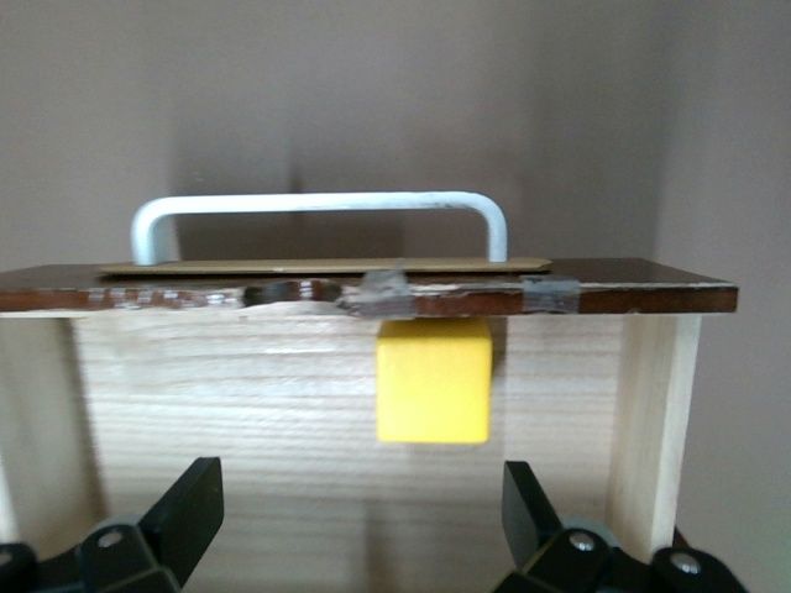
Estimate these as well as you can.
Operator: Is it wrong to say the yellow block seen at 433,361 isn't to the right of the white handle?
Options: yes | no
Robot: yes
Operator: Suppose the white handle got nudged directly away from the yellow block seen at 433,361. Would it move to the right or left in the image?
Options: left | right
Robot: left
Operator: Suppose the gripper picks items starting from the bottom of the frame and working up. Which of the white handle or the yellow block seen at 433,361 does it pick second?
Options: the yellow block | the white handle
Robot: the white handle
